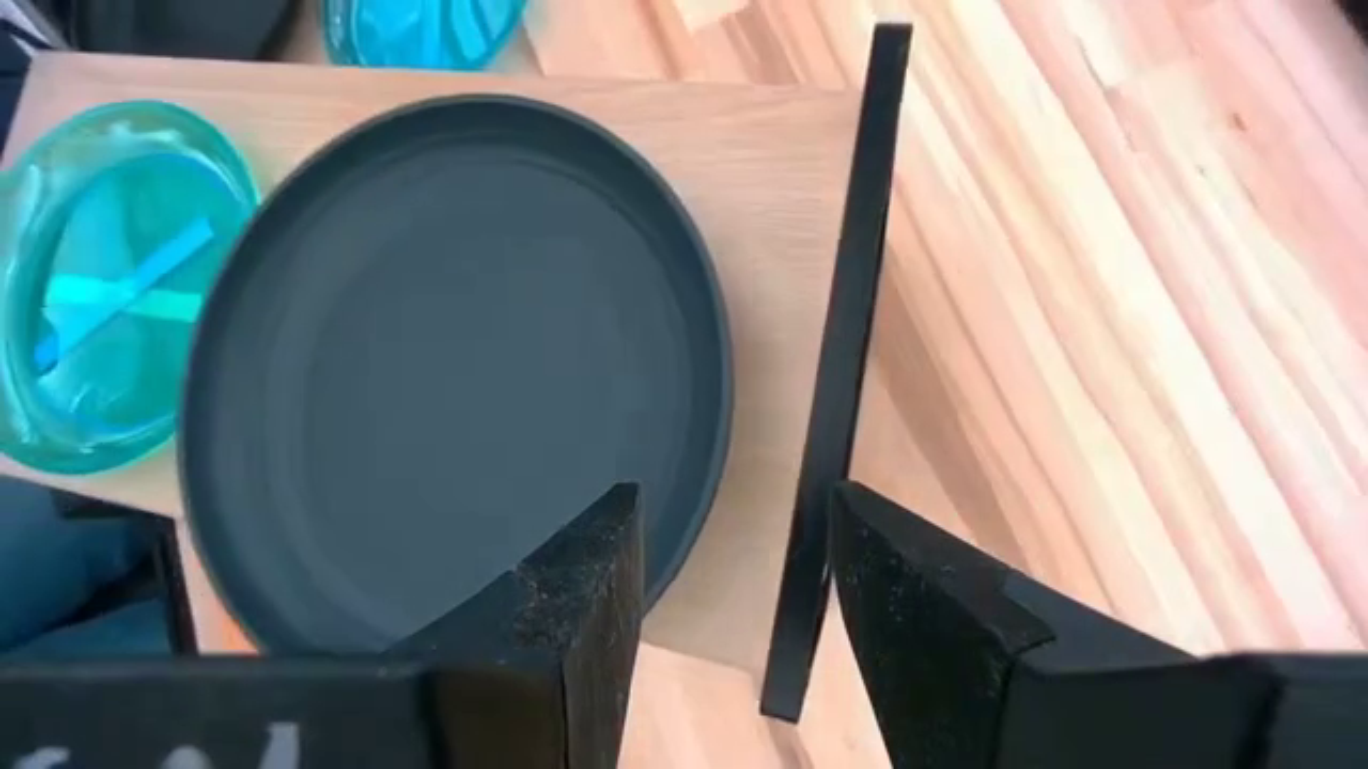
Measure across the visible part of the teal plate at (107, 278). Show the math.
Real span ~ 15.1 cm
Edge pixels: (131, 101), (131, 462)
Span in the image = 462 - 101 = 361 px
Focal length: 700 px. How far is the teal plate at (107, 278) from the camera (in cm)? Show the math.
Depth = focal length * real span / span in the image = 700 * 15.1 / 361 = 29.3 cm
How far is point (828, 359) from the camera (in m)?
0.198
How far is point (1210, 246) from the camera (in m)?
0.342
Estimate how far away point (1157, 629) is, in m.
0.322
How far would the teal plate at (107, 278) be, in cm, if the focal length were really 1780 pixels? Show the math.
Depth = focal length * real span / span in the image = 1780 * 15.1 / 361 = 74.5 cm
